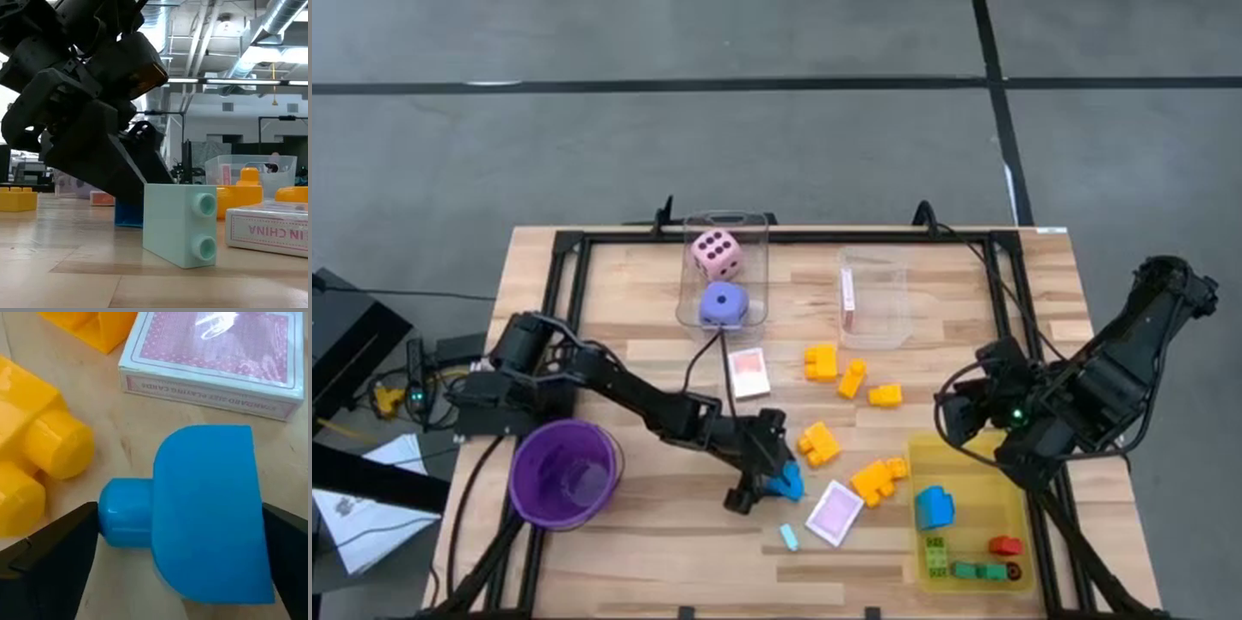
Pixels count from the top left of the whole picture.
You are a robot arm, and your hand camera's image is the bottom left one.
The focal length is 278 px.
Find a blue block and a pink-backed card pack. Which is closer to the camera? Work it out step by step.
Blue block: at (208, 513), depth ~ 9.2 cm
Pink-backed card pack: at (216, 355), depth ~ 14.2 cm
Comparison: 9.2 < 14.2
Closer to the camera: blue block
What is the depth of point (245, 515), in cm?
9.2
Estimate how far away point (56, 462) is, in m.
0.113
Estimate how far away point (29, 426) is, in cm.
11.2
